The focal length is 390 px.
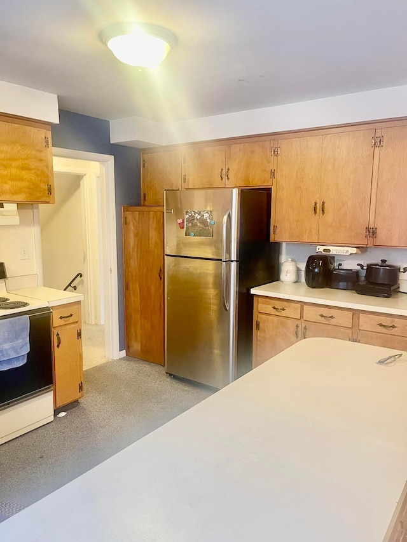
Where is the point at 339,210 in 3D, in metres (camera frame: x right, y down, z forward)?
(1.05, -0.47, 3.04)

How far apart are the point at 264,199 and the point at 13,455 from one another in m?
2.62

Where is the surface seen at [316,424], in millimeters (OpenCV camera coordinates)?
(323, 438, 1125)

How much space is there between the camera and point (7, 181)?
2760mm

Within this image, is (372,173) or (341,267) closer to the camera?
(372,173)

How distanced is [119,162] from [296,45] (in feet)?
7.56

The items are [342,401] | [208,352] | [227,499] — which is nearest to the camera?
[227,499]

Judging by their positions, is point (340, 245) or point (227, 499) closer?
point (227, 499)

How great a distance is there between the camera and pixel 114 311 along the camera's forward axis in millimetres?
4055

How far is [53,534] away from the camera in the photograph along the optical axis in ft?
2.40

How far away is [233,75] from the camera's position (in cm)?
246

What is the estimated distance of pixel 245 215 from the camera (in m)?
3.12

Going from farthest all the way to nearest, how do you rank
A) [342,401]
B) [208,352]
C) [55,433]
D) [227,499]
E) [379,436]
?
1. [208,352]
2. [55,433]
3. [342,401]
4. [379,436]
5. [227,499]

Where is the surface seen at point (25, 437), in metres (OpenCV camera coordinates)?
(-1.22, 1.14, 2.69)

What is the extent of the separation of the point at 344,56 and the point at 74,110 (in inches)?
88.8

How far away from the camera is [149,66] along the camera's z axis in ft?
6.81

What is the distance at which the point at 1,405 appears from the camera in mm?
2516

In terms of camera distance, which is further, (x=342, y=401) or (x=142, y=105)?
(x=142, y=105)

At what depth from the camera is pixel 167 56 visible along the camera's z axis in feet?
7.14

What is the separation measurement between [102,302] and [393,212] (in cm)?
374

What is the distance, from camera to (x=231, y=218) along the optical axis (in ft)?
10.0

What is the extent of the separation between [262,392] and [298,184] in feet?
7.44

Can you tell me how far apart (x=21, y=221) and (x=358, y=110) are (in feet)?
8.91
